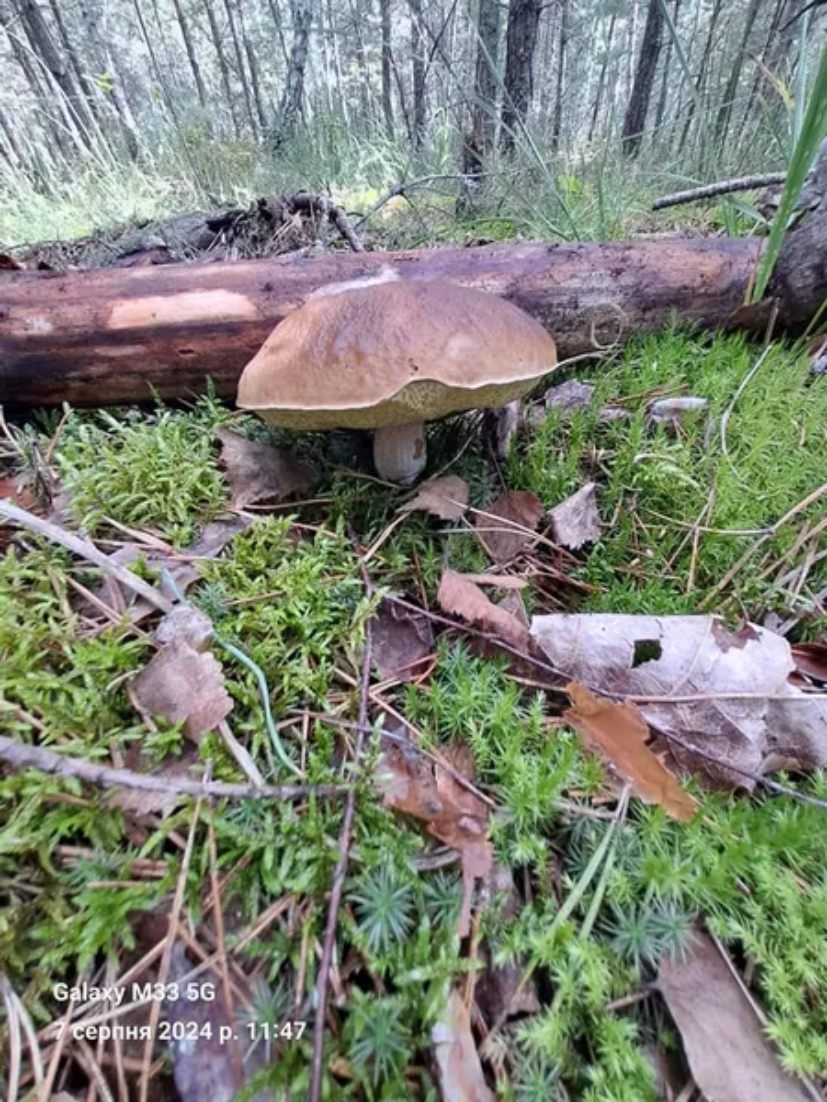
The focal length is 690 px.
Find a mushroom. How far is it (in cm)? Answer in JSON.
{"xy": [396, 364], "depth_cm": 30.0}
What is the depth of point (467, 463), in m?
0.400
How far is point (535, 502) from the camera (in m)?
0.373
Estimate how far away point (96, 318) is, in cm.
41.8
